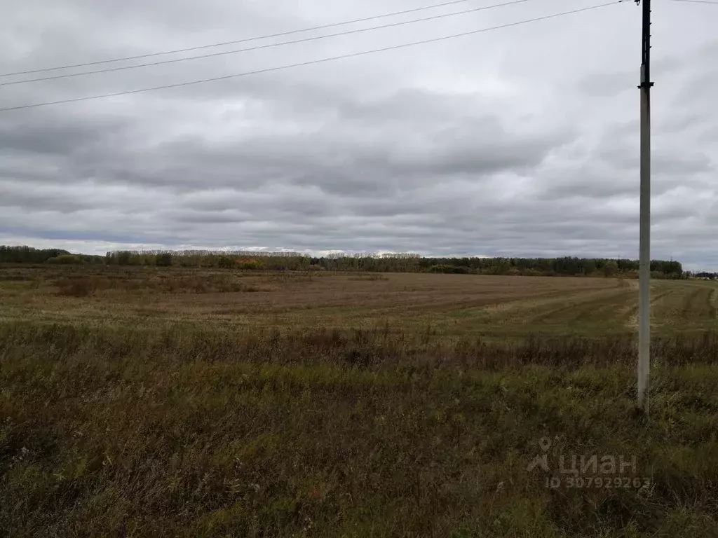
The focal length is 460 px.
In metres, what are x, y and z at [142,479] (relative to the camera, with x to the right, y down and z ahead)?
(-2.27, 2.21, 4.86)

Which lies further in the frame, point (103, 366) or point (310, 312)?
point (310, 312)

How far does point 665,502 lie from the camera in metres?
5.14

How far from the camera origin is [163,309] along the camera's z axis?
3453 cm

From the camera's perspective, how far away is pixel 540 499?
4.82 m

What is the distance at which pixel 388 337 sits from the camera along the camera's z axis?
16719 millimetres

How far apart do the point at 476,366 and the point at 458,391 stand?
258 centimetres

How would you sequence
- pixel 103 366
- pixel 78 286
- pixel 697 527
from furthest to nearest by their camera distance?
pixel 78 286
pixel 103 366
pixel 697 527

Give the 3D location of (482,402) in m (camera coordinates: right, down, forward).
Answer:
(2.25, 2.43, 8.41)

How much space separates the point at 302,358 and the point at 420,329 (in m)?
14.4

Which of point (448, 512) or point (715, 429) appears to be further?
point (715, 429)

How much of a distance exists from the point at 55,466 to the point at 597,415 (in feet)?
26.1

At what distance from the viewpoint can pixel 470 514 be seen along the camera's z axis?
4496 mm

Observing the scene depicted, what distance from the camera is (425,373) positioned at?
1015 centimetres

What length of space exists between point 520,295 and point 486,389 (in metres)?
51.3

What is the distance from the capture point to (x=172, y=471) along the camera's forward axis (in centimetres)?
497

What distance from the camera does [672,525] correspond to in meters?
4.58

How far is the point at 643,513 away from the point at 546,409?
10.9 feet

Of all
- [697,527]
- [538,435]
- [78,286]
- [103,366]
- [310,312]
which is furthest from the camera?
[78,286]

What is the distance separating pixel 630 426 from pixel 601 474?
2.56 m

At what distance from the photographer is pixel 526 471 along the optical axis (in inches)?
220

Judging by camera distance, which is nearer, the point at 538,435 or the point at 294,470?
the point at 294,470

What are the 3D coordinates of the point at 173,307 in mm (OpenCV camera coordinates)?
(-15060, 3103, 37594)
